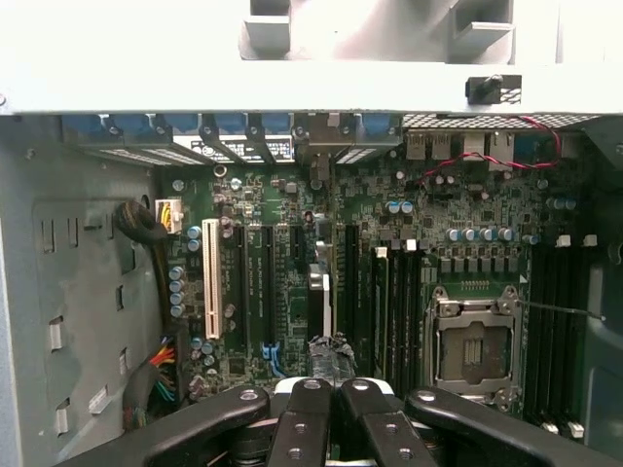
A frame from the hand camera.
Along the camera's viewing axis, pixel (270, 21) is 0.247 m out.
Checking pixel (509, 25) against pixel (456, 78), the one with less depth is pixel (456, 78).
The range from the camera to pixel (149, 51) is 0.284 m.
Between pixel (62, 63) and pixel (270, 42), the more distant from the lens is pixel (270, 42).
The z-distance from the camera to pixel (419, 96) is 0.130 m.
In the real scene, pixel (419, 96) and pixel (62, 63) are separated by 0.118 m, point to point.
